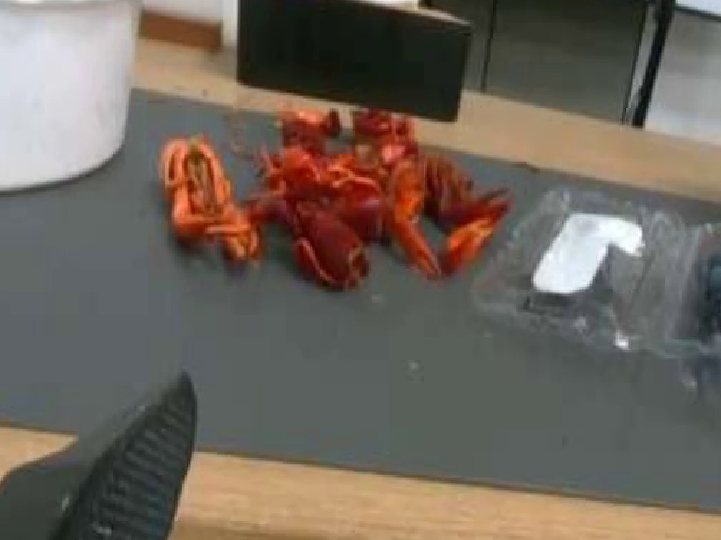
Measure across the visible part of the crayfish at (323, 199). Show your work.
Real size: about 21.9 cm
Endpoints: (170, 199), (509, 199)
Size in pixels = 509 - 170 = 339 px
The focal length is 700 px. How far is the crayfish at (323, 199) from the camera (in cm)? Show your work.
Distance = focal length * real size / size in pixels = 700 * 21.9 / 339 = 45.2 cm
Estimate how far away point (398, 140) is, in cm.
52.1
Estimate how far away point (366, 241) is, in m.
0.44
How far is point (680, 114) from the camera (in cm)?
314.6
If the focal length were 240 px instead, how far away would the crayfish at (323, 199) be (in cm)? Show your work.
Distance = focal length * real size / size in pixels = 240 * 21.9 / 339 = 15.5 cm
